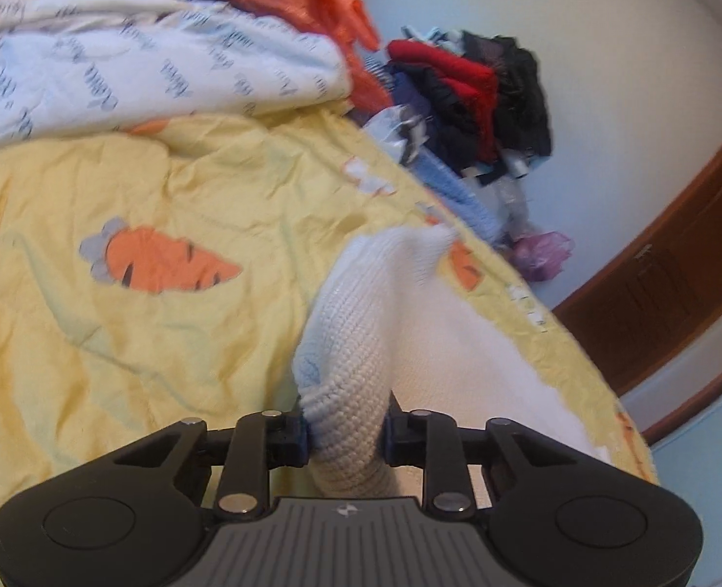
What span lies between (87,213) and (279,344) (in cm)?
14.0

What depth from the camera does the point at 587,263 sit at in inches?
78.83

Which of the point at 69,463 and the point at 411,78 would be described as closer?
the point at 69,463

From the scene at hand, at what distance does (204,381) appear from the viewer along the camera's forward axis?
155mm

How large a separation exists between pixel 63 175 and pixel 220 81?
0.175 metres

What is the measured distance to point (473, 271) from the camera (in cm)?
45.4

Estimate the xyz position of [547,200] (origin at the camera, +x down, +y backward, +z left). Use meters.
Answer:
(-0.573, -1.976, -1.142)

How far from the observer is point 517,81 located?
1.391 metres

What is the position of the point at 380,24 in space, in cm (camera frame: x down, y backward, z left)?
(-175.3, -190.5, -14.7)

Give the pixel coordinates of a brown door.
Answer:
(668,255)

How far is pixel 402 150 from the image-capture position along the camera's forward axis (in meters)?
0.642

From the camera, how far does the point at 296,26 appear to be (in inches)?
22.09

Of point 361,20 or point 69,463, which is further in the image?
point 361,20

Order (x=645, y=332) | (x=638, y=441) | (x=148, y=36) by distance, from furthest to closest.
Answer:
(x=645, y=332) → (x=638, y=441) → (x=148, y=36)

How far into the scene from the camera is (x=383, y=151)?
1.953 feet

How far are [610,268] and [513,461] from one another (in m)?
2.396

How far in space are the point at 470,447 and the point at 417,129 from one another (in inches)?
27.10

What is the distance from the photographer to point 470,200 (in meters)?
0.752
